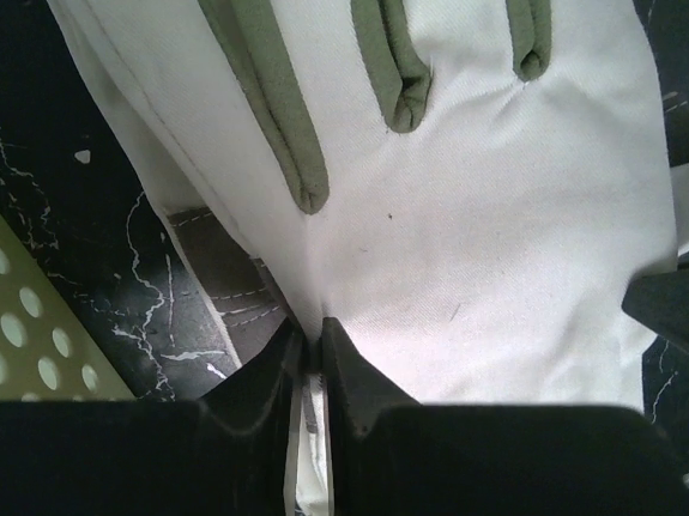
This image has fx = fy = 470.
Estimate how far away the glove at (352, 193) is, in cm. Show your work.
Physical span ≈ 15.9 cm
Endpoints: (149, 193), (671, 193)
Apparent span = 671 - 149 = 522 px
Distance = focal length × physical span / apparent span = 470 × 15.9 / 522 = 14.3 cm
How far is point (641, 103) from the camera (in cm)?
13.0
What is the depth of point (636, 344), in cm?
16.3
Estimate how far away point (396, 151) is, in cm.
13.5
